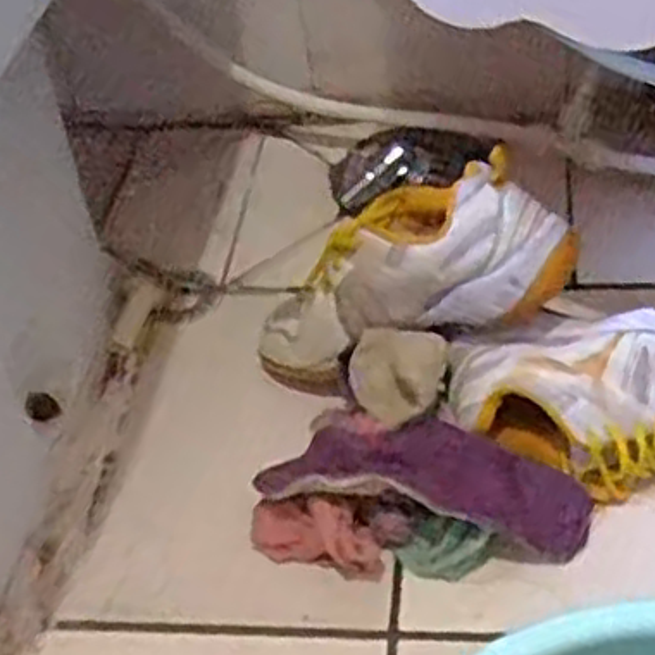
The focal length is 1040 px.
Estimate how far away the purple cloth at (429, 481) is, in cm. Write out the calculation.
Edges: (256, 474), (586, 544)
True size across the view ≈ 22.6 cm
Size in pixels = √((586 − 256)² + (544 − 474)²) = 337 px
Depth = focal length × true size / size in pixels = 1040 × 22.6 / 337 = 69.7 cm
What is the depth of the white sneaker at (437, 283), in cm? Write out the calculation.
Edges: (259, 359), (569, 225)
True size across the view ≈ 24.9 cm
Size in pixels = √((569 − 259)² + (359 − 225)²) = 338 px
Depth = focal length × true size / size in pixels = 1040 × 24.9 / 338 = 76.6 cm
